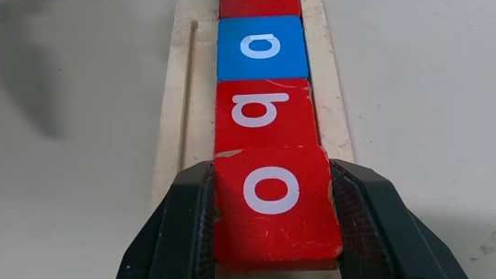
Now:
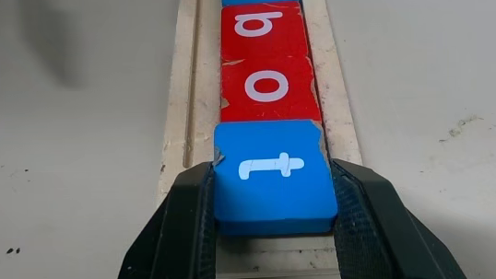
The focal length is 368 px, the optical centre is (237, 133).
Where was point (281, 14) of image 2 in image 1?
[287, 96]
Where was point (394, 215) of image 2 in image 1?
on the gripper
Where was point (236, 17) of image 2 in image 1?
[234, 98]
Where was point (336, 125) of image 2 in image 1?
hidden
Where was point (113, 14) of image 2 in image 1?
[90, 75]
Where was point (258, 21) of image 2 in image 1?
[260, 105]
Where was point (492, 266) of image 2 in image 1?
out of view
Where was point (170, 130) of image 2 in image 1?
hidden
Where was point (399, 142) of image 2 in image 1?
hidden
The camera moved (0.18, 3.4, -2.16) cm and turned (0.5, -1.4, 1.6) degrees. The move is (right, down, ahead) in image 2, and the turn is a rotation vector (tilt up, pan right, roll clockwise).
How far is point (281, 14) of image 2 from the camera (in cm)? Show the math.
In image 1: (287, 96)
Lens distortion: small
With the camera's turn undone = (287, 96) rotated by (-0.5, 1.4, -1.6) degrees = (295, 98)
Shift in y = 98 - 14 = 84 px
Pixels from centre = 98 - 133 = -35 px
Depth = (focal length × move down - pixels from centre × move ahead) / shift = (368 × 3.4 - (-35) × (-2.16)) / 84 = (1251.2 - 75.6) / 84 = 1175.6 / 84 = 14.0 cm
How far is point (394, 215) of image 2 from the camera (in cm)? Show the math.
In image 1: it moves with the camera, so can't triangulate
Depth by eye ≈ 6.8 cm
